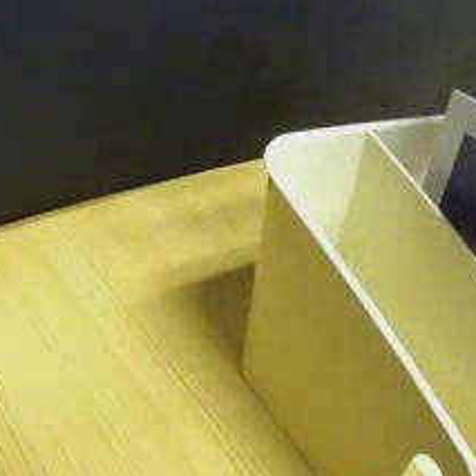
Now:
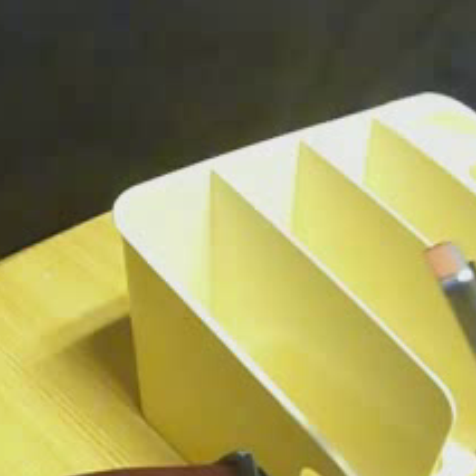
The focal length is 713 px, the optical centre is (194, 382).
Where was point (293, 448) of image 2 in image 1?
[413, 432]
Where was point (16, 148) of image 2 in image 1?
[163, 82]
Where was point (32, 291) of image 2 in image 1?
[144, 228]
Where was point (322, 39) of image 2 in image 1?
out of view
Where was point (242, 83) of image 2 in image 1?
[397, 61]
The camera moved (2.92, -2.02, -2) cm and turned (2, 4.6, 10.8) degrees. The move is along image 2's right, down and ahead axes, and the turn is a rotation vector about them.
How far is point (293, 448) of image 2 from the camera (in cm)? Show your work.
In image 1: (413, 432)
Lens distortion: too large to triangulate
Estimated depth ≈ 37.0 cm
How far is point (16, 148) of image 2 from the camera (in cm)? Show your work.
In image 1: (163, 82)
Lens distortion: too large to triangulate
Estimated depth ≈ 52.4 cm
